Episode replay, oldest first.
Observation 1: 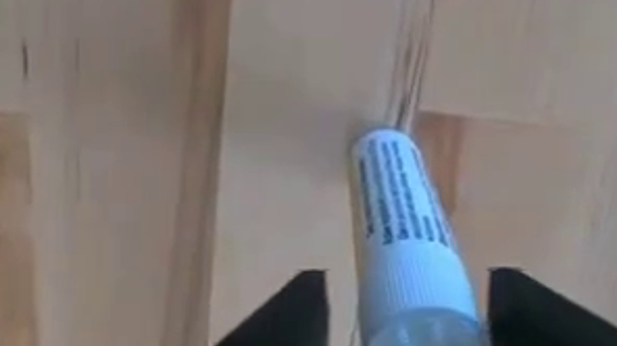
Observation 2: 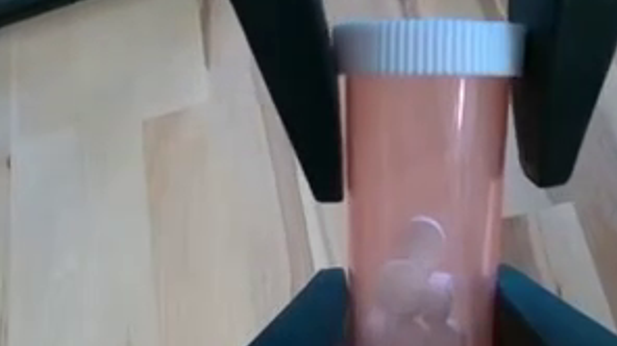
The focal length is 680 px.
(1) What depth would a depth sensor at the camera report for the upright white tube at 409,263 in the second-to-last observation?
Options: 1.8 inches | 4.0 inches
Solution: 4.0 inches
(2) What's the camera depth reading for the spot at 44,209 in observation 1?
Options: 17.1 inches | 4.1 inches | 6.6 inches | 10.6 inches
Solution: 6.6 inches
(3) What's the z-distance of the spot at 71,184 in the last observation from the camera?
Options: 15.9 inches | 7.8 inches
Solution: 15.9 inches
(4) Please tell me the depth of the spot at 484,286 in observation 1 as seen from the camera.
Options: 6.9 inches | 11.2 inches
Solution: 6.9 inches
